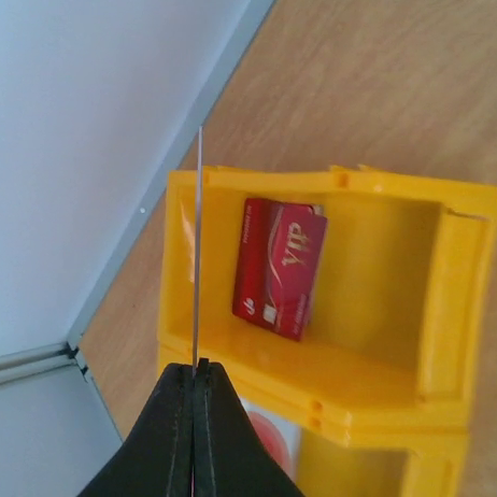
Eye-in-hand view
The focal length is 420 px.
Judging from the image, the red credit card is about 3.5 inches long.
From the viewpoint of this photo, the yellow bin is 9.1 inches away.
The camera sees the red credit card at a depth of 11.1 inches.
